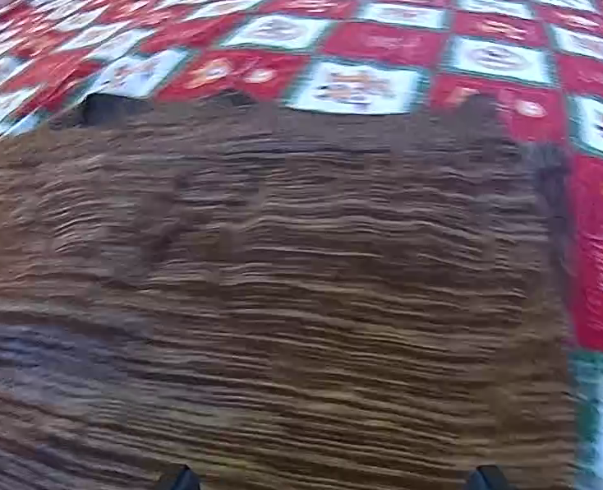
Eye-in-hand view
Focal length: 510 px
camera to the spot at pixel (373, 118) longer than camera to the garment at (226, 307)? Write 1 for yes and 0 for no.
1
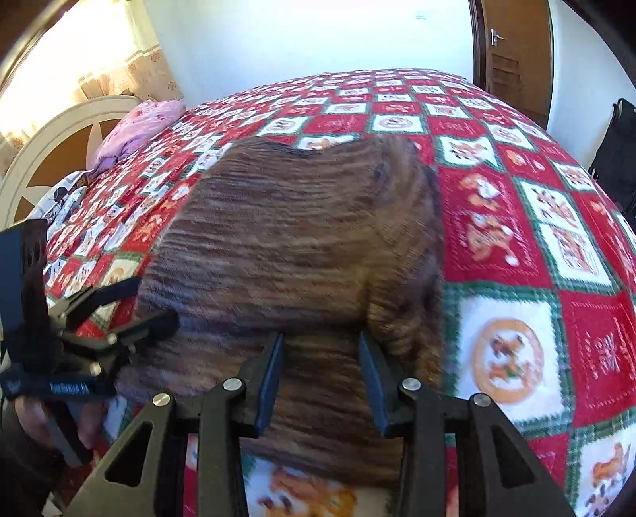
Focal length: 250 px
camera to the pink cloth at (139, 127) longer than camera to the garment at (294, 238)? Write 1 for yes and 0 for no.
1
